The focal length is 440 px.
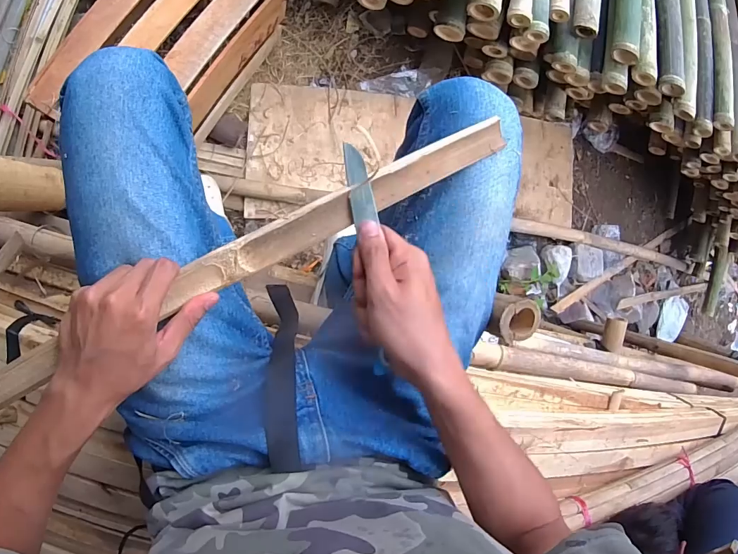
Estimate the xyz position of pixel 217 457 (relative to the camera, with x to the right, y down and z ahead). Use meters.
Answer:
(-0.123, 0.153, 0.323)

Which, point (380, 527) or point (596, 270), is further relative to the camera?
point (596, 270)

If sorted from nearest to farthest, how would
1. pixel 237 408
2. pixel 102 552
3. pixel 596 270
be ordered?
pixel 237 408 → pixel 102 552 → pixel 596 270

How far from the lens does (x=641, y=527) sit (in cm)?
49.6

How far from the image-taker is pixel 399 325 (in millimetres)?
302

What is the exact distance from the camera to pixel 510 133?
376 millimetres

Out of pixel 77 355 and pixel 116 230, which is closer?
pixel 77 355

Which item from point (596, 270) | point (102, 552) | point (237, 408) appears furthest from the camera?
point (596, 270)

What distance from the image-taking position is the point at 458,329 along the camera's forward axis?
38.7 cm

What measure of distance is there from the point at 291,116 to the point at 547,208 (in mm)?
926

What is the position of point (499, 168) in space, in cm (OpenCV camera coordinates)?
(12.0, -9.7, 37.5)

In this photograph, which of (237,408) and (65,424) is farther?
(237,408)

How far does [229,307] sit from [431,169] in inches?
8.10

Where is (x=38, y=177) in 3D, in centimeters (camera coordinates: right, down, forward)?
(-52.3, -15.0, 52.7)

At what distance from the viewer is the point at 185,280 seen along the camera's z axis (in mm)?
299

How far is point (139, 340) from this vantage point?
0.258 metres

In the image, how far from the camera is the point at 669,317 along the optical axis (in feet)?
5.532

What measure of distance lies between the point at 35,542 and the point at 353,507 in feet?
0.908

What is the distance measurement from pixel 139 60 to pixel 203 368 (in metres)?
0.258

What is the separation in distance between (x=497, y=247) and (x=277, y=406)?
0.240 meters

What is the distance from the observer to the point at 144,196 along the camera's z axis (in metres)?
0.286

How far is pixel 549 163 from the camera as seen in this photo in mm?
1422

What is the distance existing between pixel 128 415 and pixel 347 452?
0.650 ft
